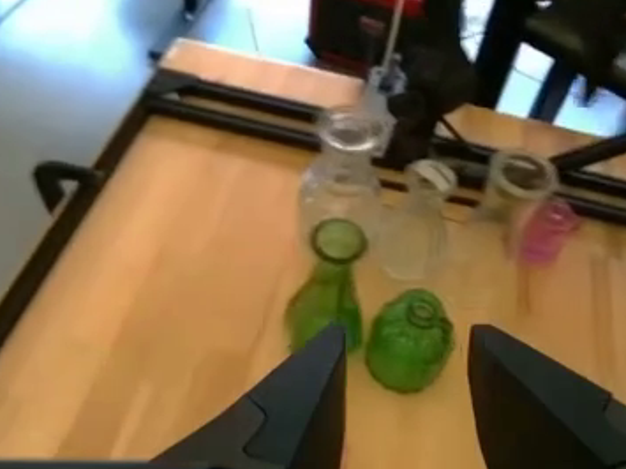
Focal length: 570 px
The green vase at <411, 328> appears at a camera distance of 0.407 metres.
The green vase at <411, 328> is roughly 0.060 metres across.
